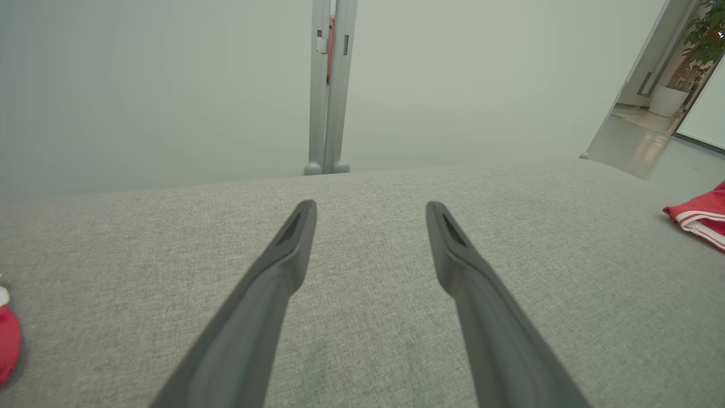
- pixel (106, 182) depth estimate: 19 in.
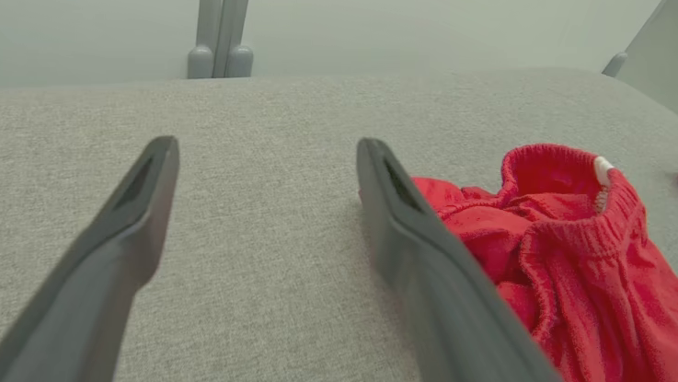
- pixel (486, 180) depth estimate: 15 in.
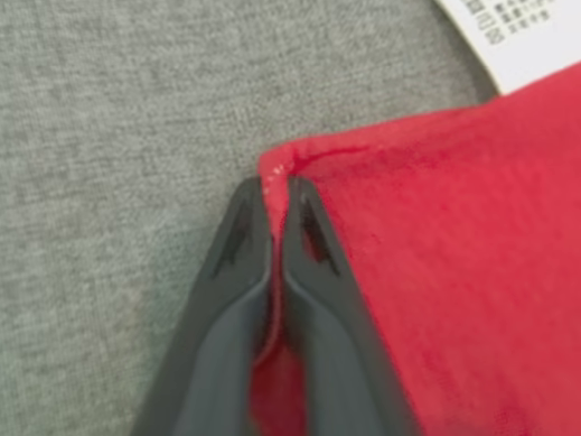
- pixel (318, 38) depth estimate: 4 in.
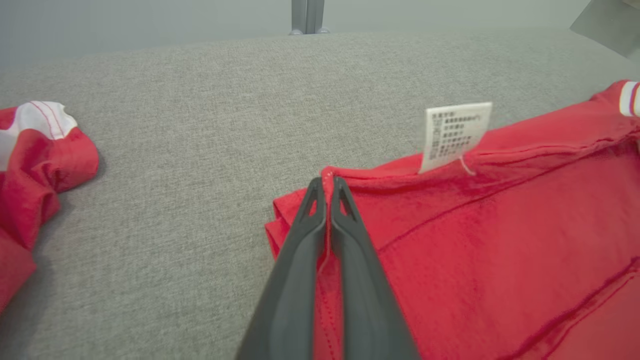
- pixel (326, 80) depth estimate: 9 in.
